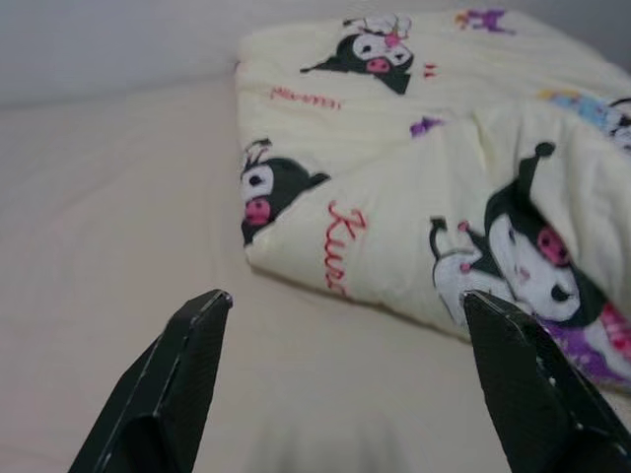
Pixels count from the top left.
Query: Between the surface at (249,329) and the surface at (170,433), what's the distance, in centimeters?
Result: 40.5 cm
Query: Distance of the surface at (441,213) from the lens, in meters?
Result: 0.419 m
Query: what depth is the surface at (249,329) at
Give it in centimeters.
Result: 46.6 cm
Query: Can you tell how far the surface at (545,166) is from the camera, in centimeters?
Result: 41.6 cm
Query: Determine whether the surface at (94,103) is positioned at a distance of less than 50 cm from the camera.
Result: no
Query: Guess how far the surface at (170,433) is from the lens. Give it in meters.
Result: 0.071 m
